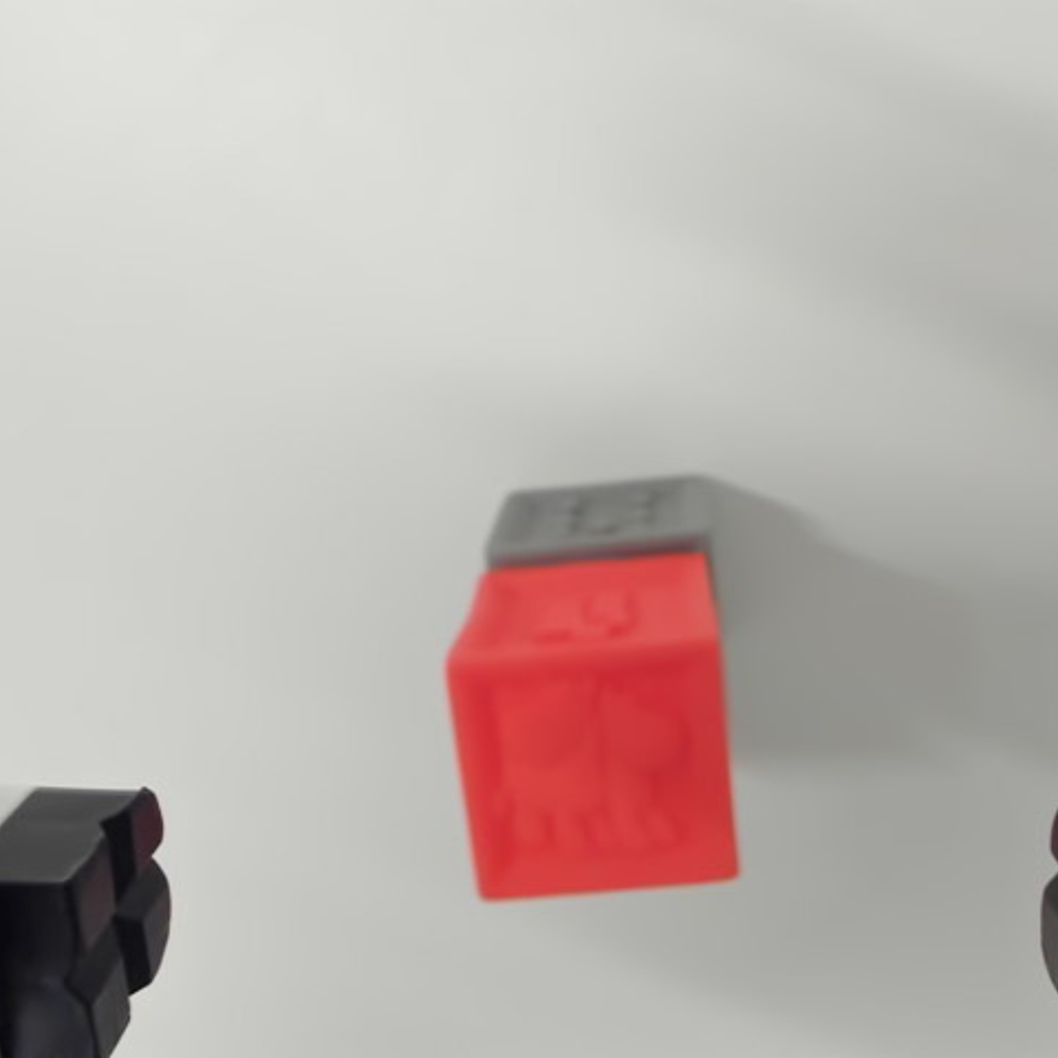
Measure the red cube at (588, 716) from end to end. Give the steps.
Physical span ≈ 7.3 cm
Endpoints: (576, 562), (603, 890)
Span in pixels = √((603 − 576)² + (890 − 562)²) = 329 px
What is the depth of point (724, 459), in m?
0.305
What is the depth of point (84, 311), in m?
0.296
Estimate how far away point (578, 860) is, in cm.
22.1
